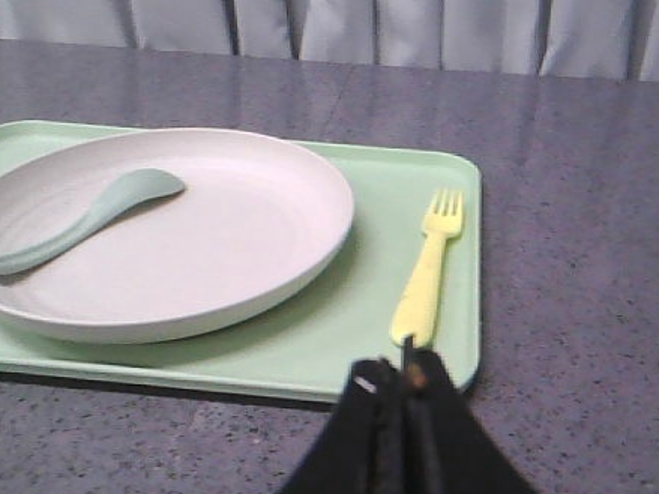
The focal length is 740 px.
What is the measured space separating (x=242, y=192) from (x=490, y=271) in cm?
17.7

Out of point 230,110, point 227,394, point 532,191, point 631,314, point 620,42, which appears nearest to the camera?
point 227,394

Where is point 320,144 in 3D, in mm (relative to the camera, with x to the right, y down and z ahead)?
(-7, -78, 560)

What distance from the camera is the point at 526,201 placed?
50.7 centimetres

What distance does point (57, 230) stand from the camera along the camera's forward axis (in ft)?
1.528

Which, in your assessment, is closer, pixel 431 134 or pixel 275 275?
pixel 275 275

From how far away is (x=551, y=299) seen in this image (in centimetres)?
41.0

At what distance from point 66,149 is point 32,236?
75mm

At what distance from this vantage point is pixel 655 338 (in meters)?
0.380

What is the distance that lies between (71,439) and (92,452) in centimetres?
1.3

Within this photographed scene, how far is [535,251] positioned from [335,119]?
245mm

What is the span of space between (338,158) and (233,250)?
0.471ft

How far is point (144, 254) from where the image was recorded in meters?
0.444

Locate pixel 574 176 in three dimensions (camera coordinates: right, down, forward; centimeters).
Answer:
(18.3, -5.3, 54.1)

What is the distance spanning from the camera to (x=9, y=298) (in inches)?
15.93

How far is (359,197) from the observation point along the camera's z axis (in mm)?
509

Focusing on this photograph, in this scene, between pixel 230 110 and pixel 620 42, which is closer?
pixel 230 110

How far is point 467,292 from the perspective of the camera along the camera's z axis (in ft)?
1.352

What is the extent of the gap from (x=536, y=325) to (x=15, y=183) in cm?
32.6

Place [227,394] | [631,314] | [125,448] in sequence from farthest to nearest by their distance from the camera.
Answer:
[631,314] > [227,394] > [125,448]

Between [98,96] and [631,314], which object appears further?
[98,96]

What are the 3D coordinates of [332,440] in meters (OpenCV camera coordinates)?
(0.000, 0.023, 0.088)

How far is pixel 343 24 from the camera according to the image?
75.2cm
